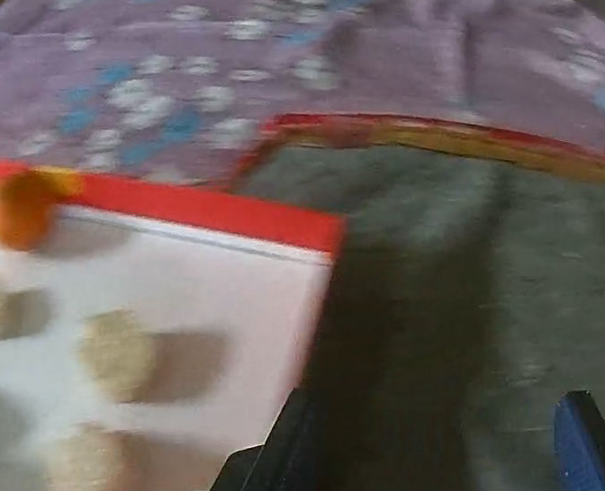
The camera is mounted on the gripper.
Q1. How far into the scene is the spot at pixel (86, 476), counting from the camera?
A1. Roughly 15.1 cm

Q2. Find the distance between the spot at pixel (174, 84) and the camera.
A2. Roughly 31.3 cm

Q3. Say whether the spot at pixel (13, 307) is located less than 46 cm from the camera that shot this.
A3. Yep

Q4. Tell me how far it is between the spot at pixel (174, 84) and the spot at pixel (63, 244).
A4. Roughly 12.3 cm

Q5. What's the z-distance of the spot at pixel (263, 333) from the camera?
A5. Roughly 20.1 cm

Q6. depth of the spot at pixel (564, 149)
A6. Roughly 24.8 cm

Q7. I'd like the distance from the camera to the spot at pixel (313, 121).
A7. Roughly 26.9 cm

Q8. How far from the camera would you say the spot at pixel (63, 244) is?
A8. Roughly 23.7 cm

